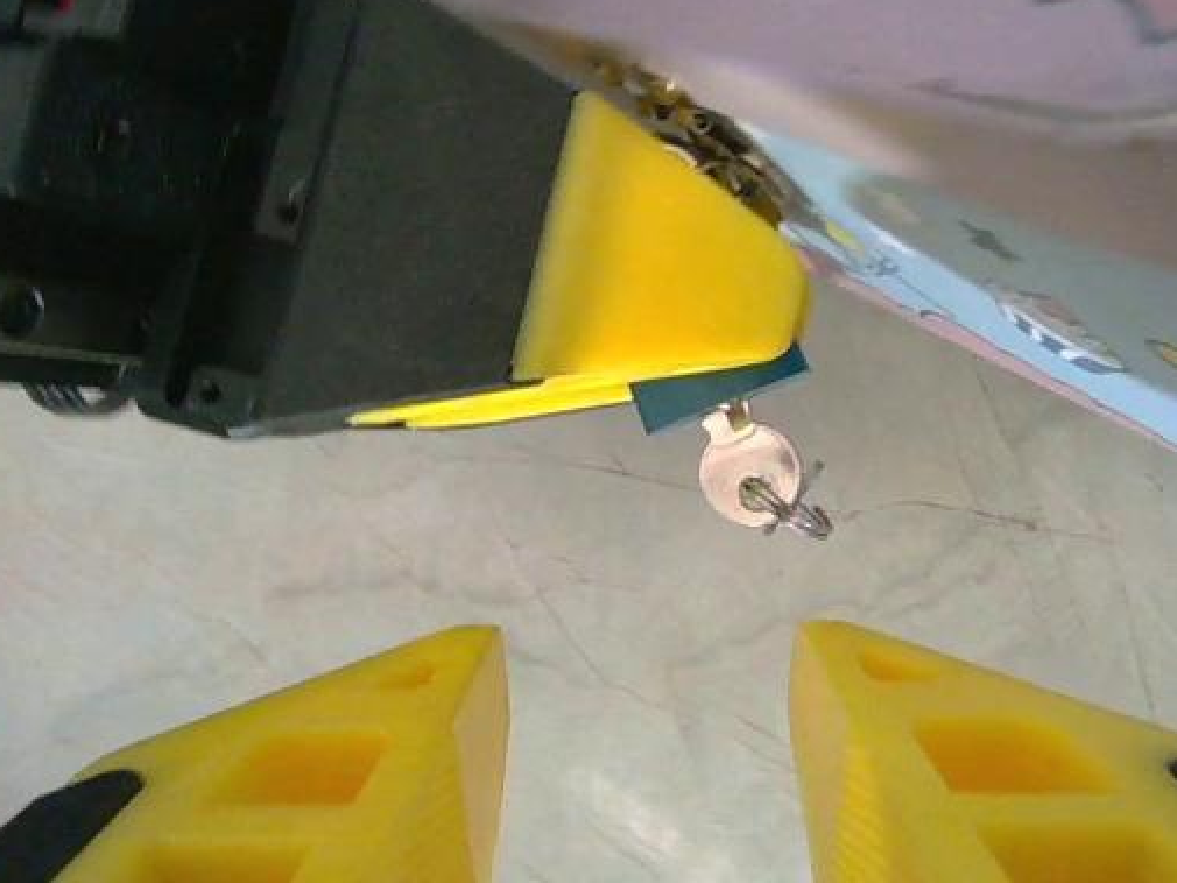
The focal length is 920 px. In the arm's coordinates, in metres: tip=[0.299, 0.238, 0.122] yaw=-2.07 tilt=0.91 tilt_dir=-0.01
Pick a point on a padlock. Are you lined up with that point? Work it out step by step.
Padlock: at (749, 469)
Where the gripper would land, going straight down: (933, 644)
Gap right in the picture ≈ -0.004 m
Gap up in the picture ≈ 0.025 m
Picture right, in the arm's axes = (cos(yaw), sin(yaw)) = (cos(-2.07), sin(-2.07)) = (-0.479, -0.878)
Picture up, in the arm's axes = (-sin(yaw), cos(yaw)) = (0.878, -0.479)
Move = gap right × picture right + gap up × picture up = -0.004 × (-0.479, -0.878) + 0.025 × (0.878, -0.479) = (0.024, -0.008) m
Goal = tip + move = (0.299, 0.238) + (0.024, -0.008) = (0.323, 0.230) m
Length of the move = √(0.024² + (-0.008)²) = 0.025 m
Lined up (within 0.02 m)? 0.025 ≥ 0.02, so no
